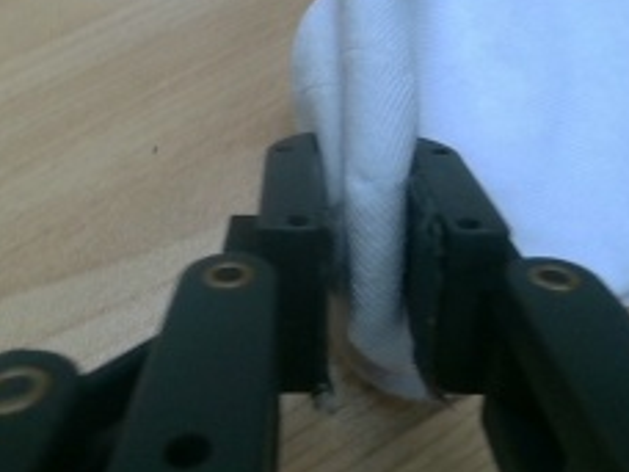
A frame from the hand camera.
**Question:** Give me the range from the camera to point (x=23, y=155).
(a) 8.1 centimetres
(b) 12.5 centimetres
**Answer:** (b)

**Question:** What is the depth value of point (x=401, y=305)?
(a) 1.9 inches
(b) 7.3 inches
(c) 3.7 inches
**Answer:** (c)

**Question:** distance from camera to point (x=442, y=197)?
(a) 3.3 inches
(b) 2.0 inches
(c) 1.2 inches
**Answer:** (a)

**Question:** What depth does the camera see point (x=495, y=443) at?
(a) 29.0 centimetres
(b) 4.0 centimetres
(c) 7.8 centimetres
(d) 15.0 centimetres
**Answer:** (c)

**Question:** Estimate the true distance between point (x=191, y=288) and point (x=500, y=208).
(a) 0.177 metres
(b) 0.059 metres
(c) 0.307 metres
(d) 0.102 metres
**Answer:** (b)

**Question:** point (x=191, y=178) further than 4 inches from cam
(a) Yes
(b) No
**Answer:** (a)

